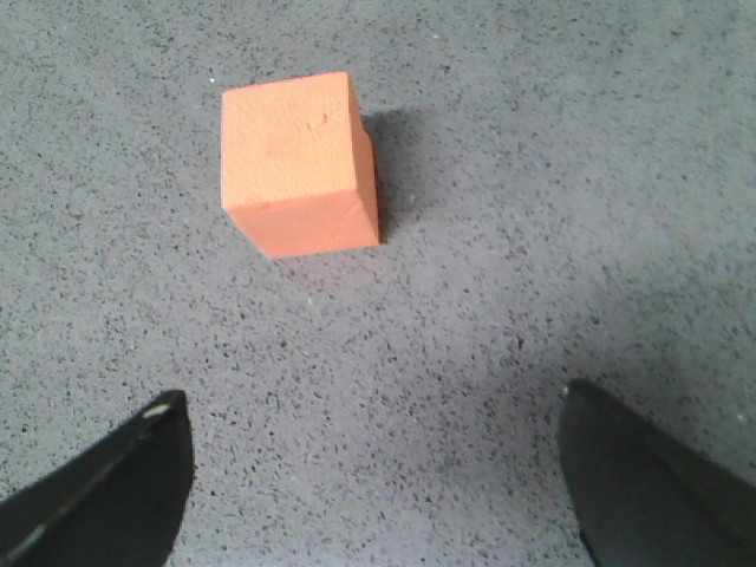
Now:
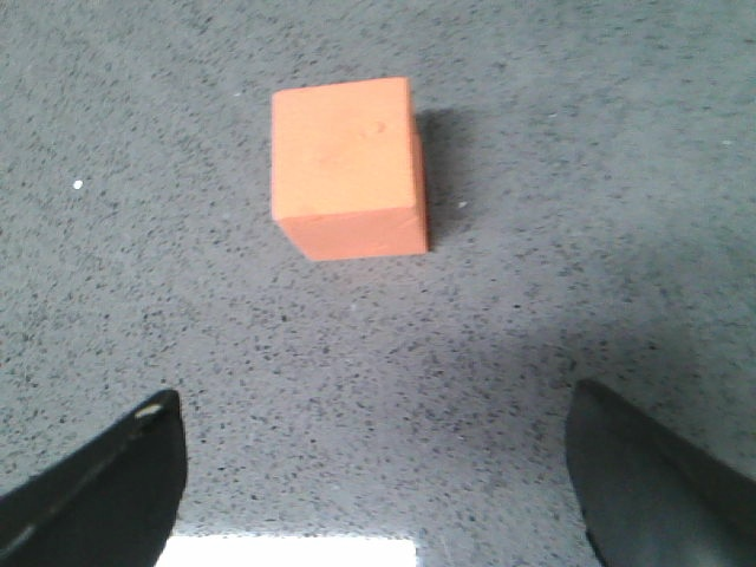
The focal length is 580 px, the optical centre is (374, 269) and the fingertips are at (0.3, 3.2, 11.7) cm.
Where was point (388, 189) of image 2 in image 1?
[331, 175]
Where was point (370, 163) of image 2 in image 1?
[314, 151]
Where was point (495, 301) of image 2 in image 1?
[445, 287]
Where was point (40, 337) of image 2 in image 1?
[4, 348]
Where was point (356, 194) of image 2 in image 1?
[301, 180]
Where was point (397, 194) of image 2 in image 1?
[340, 178]
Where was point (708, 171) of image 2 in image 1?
[641, 154]
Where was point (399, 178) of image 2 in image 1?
[342, 164]
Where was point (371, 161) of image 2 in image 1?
[315, 149]
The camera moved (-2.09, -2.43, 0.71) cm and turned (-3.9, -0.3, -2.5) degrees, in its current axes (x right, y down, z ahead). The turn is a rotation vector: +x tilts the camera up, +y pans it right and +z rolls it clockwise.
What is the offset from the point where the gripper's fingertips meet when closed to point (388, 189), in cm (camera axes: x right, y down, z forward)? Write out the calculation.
Same point in image 1: (331, 175)
Lens distortion: small
With the camera's turn undone = (331, 175) rotated by (3.9, 0.3, 2.5) degrees = (339, 132)
Disparity in y = 132 - 189 = -57 px
Pixels from centre = 132 - 269 = -137 px
Depth = (focal length * move down - pixels from centre * move ahead) / disparity = (580 * (-2.43) - (-137) * 0.71) / (-57) = (-1409.4 - (-97.27)) / (-57) = -1312.13 / (-57) = 23.0 cm
Right of the camera = (x - centre x) * depth / focal length = (388 - 374) * 23.0 / 580 = 0.6 cm
Down from the camera = (y - centre y) * depth / focal length = (189 - 269) * 23.0 / 580 = -3.2 cm
From the fingertips = (right, down, depth) - fingertips = (0.6, -3.2, 23.0) - (0.3, 3.2, 11.7) = (0.3, -6.4, 11.3) cm
Would the fingertips close on that exact spot? no
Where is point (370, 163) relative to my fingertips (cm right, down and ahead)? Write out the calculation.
Same point in image 1: (314, 151)
Lens distortion: small
With the camera's turn undone = (314, 151) rotated by (3.9, 0.3, 2.5) degrees = (322, 107)
Disparity in y = 107 - 163 = -56 px
Pixels from centre = 107 - 269 = -162 px
Depth = (focal length * move down - pixels from centre * move ahead) / disparity = (580 * (-2.43) - (-162) * 0.71) / (-56) = (-1409.4 - (-115.02)) / (-56) = -1294.38 / (-56) = 23.1 cm
Right of the camera = (x - centre x) * depth / focal length = (370 - 374) * 23.1 / 580 = -0.2 cm
Down from the camera = (y - centre y) * depth / focal length = (163 - 269) * 23.1 / 580 = -4.2 cm
From the fingertips = (right, down, depth) - fingertips = (-0.2, -4.2, 23.1) - (0.3, 3.2, 11.7) = (-0.5, -7.4, 11.4) cm
Would the fingertips close on that exact spot? no
